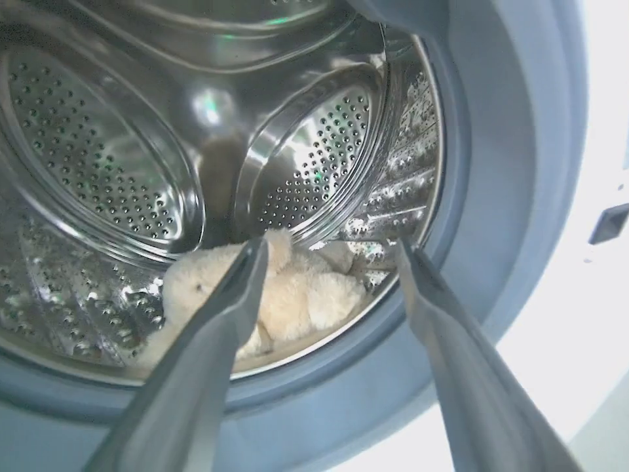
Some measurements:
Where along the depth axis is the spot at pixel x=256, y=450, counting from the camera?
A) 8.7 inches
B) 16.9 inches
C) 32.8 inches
A
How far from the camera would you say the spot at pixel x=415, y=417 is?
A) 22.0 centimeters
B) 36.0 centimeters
A
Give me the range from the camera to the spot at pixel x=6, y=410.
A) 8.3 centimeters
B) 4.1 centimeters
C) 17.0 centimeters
C
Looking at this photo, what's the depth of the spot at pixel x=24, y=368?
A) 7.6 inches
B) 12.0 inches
A
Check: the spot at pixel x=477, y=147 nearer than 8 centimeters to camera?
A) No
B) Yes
A
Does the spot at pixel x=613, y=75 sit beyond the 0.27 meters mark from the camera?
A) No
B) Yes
A
